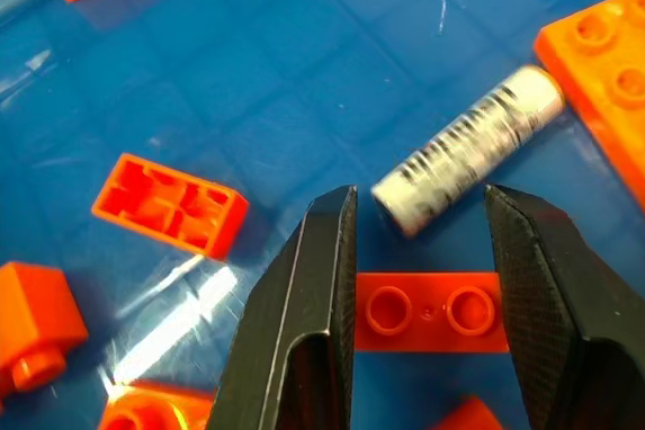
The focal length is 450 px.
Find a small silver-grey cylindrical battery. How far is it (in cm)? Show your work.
Location: (469, 148)
Edge pixels: (389, 213), (553, 80)
Apparent size = sqrt((553 - 389)^2 + (213 - 80)^2) = 211 px
Real size ≈ 5.3 cm
Depth = focal length * real size / apparent size = 450 * 5.3 / 211 = 11.3 cm
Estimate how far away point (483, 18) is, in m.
0.13
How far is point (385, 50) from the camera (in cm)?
13.1
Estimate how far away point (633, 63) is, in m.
0.10
